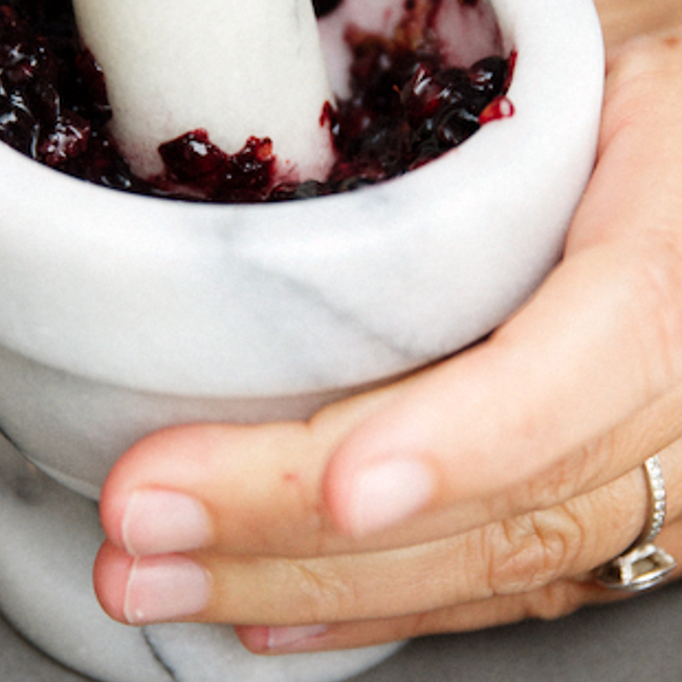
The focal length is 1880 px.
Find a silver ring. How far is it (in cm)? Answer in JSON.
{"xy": [643, 551], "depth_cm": 29.0}
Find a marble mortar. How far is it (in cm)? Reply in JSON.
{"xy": [188, 271], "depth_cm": 22.5}
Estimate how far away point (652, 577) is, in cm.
28.8
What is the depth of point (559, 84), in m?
0.249
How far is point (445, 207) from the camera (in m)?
0.231
